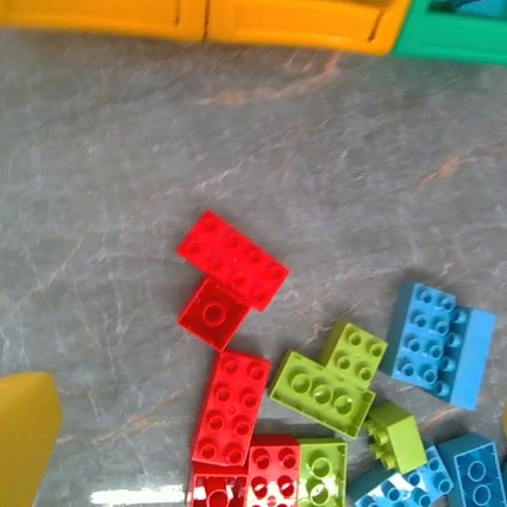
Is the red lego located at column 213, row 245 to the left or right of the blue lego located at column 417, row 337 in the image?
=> Left
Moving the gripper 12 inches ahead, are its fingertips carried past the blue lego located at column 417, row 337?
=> Yes
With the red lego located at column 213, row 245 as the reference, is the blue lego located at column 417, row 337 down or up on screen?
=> Down
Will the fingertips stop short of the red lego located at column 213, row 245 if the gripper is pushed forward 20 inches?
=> No
